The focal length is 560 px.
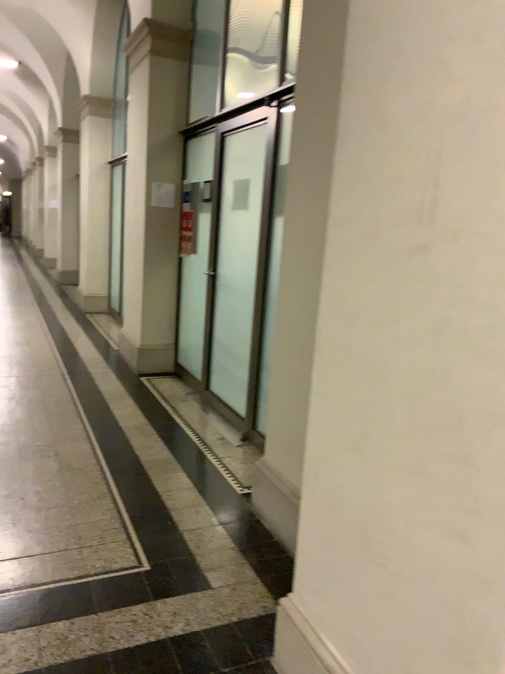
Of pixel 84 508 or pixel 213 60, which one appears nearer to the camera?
pixel 84 508

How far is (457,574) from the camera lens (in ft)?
3.67

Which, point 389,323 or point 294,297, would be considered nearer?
point 389,323

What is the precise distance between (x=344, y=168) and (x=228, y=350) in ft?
9.38

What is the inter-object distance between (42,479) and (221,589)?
1279 mm

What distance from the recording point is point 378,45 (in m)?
1.36

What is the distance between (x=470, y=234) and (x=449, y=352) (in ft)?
0.78

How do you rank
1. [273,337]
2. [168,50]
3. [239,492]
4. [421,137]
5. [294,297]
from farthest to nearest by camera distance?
[168,50] > [273,337] > [239,492] > [294,297] > [421,137]

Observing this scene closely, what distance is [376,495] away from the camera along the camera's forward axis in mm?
1379

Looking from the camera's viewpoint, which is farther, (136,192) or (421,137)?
(136,192)

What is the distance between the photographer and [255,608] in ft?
6.70

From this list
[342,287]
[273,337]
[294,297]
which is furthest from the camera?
[273,337]

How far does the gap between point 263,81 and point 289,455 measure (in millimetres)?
2744

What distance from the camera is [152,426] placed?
378 cm

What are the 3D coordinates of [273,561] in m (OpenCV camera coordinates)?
(0.09, 0.97, 2.35)

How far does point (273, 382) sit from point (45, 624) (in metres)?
1.73

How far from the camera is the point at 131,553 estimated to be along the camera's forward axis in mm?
2324

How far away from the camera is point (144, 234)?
4926mm

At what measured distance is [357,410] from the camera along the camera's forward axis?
1459 mm

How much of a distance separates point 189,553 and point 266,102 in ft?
8.13

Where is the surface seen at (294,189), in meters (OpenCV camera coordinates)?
(0.19, -0.63, 2.50)

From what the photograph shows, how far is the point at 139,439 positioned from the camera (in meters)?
3.54

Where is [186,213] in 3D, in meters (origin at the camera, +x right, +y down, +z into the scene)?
(-0.58, -1.04, 4.99)
